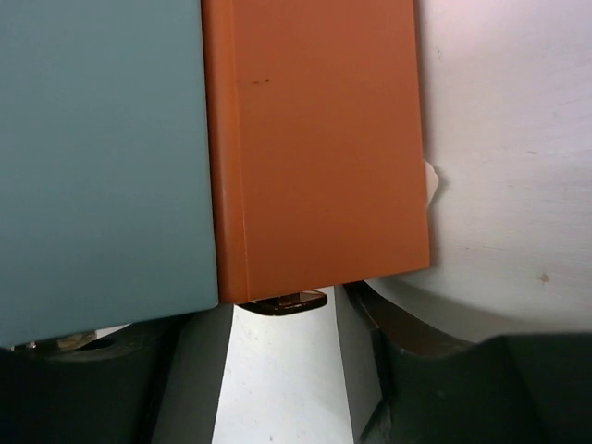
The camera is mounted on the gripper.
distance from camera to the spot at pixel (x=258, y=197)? 0.084 metres
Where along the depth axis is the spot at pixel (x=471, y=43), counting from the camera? 0.108 metres
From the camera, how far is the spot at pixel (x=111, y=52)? 0.071 metres
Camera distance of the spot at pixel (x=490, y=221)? 0.107 metres
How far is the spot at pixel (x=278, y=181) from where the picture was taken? 0.087 metres
